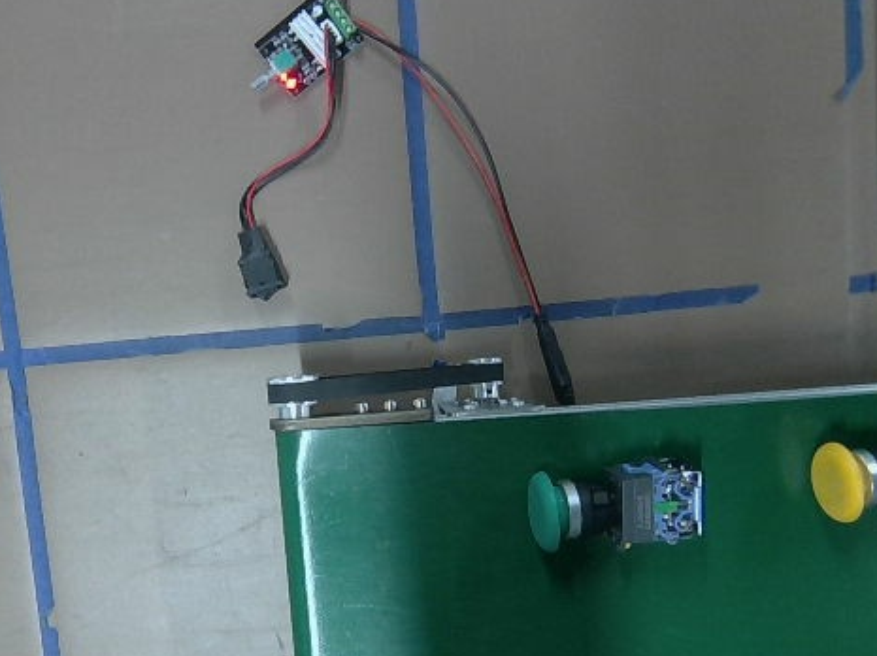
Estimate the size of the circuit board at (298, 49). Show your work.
Real size ≈ 5.1 cm
Edge pixels: (272, 72), (346, 10)
Size in the image = √((346 - 272)² + (72 - 10)²) = 97 px
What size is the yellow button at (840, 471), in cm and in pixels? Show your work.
Real size ≈ 3.7 cm
Edge pixels: (840, 443), (840, 521)
Size in the image = 521 - 443 = 78 px
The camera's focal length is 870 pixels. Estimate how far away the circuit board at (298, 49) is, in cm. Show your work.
Depth = focal length × real size / size in the image = 870 × 5.1 / 97 = 45.7 cm
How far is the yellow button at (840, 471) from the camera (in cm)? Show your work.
Depth = focal length × real size / size in the image = 870 × 3.7 / 78 = 41.3 cm
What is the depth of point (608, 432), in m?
0.430
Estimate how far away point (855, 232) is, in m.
0.492
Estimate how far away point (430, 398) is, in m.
0.450
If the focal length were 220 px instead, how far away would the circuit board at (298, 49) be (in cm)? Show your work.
Depth = focal length × real size / size in the image = 220 × 5.1 / 97 = 11.6 cm
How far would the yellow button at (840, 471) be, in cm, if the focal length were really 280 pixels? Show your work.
Depth = focal length × real size / size in the image = 280 × 3.7 / 78 = 13.3 cm
